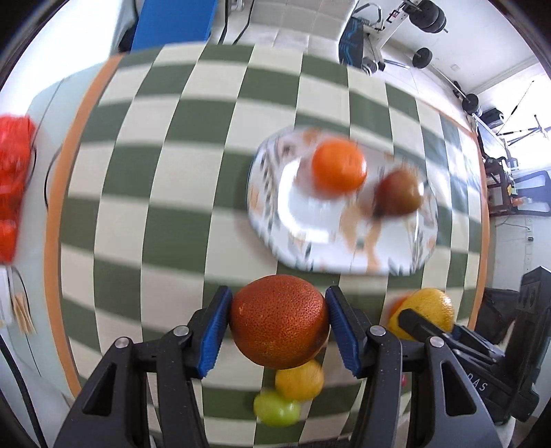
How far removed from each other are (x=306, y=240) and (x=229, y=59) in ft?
0.944

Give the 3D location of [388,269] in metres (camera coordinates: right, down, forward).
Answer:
(0.135, 0.043, 0.230)

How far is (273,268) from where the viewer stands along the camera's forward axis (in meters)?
0.235

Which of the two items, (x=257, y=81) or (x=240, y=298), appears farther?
(x=257, y=81)

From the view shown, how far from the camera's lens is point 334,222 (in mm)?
241

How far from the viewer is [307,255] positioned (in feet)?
0.722

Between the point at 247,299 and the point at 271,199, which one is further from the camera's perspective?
the point at 271,199

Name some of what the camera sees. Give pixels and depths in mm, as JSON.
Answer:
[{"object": "dark brown fruit", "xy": [398, 195], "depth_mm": 203}, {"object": "yellow fruit", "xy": [300, 379], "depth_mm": 191}, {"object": "checkered tablecloth", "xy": [155, 172], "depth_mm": 213}, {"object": "plate", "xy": [276, 221], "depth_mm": 224}, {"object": "small green fruit", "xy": [276, 408], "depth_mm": 188}]

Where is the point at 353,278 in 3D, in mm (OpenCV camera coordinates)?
(95, 56, 251)

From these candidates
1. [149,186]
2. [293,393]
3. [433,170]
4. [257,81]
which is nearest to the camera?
[293,393]

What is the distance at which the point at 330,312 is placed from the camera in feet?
0.342

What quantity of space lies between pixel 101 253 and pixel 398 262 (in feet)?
1.259

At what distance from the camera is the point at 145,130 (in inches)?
8.27

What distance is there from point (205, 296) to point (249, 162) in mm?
161

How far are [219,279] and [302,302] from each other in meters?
0.148

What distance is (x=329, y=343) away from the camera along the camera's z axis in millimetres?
245

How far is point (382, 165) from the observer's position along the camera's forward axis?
250mm

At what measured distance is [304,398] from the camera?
188mm
